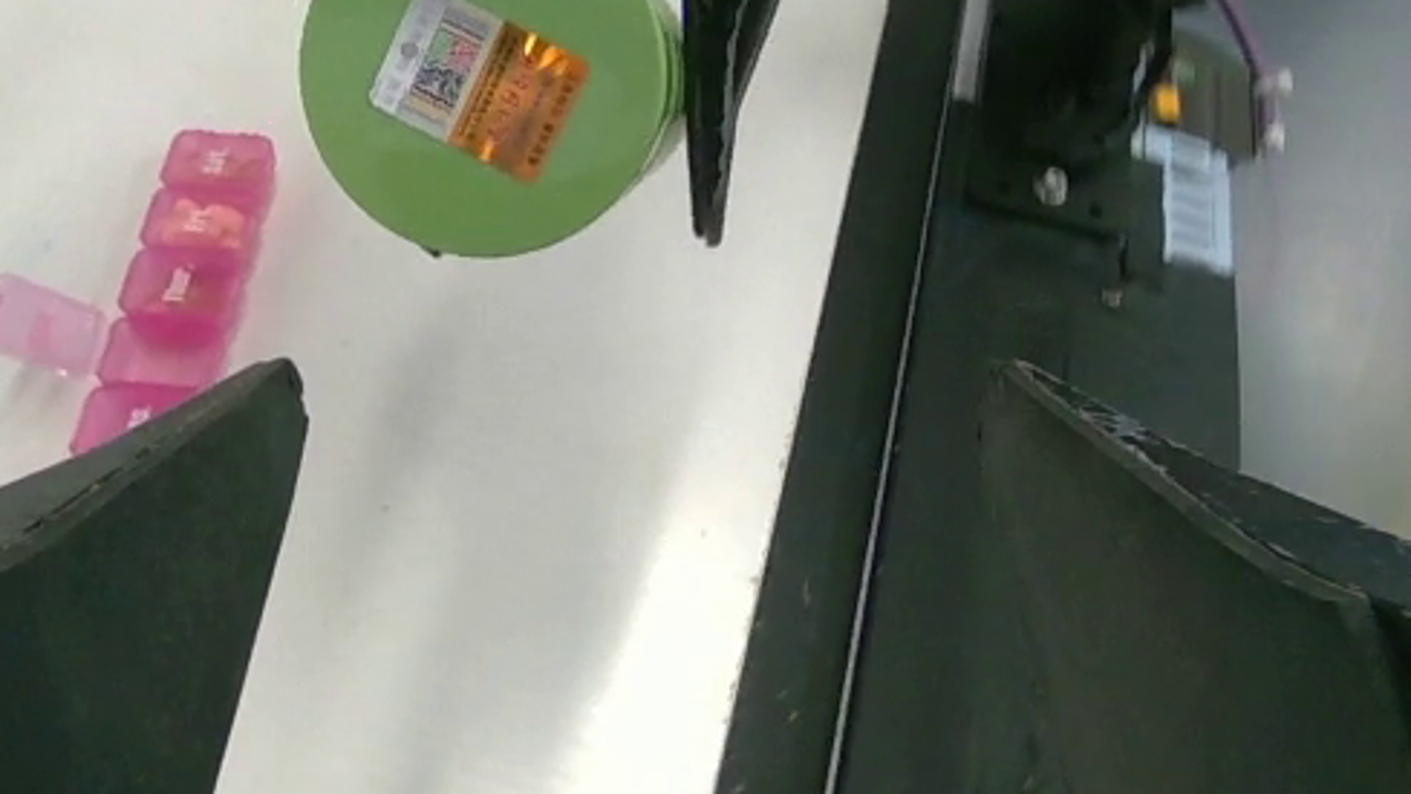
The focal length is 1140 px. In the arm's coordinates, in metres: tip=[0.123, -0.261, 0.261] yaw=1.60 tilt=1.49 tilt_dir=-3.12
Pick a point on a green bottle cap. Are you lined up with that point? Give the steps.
Green bottle cap: at (491, 53)
Going straight down, the gripper lands at: (581, 758)
Offset right in the image ≈ -0.021 m
Offset up in the image ≈ 0.038 m
Image right, in the arm's axes = (cos(yaw), sin(yaw)) = (cos(1.60), sin(1.60)) = (-0.029, 1.000)
Image up, in the arm's axes = (-sin(yaw), cos(yaw)) = (-1.000, -0.029)
Move = offset right × image right + offset up × image up = -0.021 × (-0.029, 1.000) + 0.038 × (-1.000, -0.029) = (-0.037, -0.022) m
Target = tip + move = (0.123, -0.261) + (-0.037, -0.022) = (0.086, -0.283) m
Length of the move = √((-0.037)² + (-0.022)²) = 0.043 m
Lined up (within 0.02 m)? 0.043 ≥ 0.02, so no
